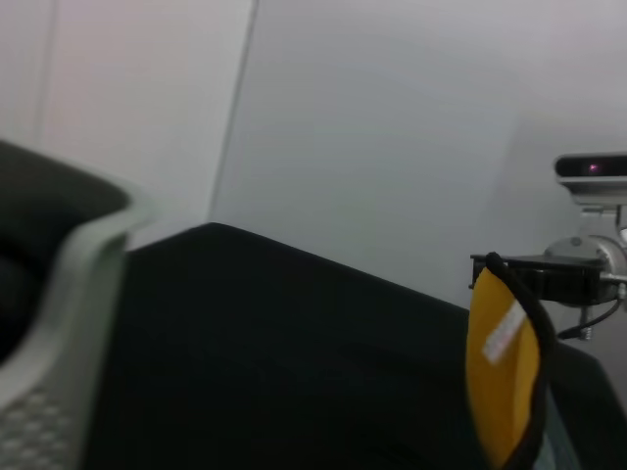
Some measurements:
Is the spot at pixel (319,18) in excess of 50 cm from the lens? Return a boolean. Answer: true
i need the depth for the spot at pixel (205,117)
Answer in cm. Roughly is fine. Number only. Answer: 77
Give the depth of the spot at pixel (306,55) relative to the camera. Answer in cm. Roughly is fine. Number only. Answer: 83
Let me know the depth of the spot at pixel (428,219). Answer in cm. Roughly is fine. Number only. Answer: 85
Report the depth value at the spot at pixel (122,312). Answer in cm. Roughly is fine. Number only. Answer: 56
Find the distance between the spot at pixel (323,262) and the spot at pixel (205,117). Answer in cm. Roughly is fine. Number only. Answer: 27
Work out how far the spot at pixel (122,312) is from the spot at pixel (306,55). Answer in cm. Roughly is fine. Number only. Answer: 45
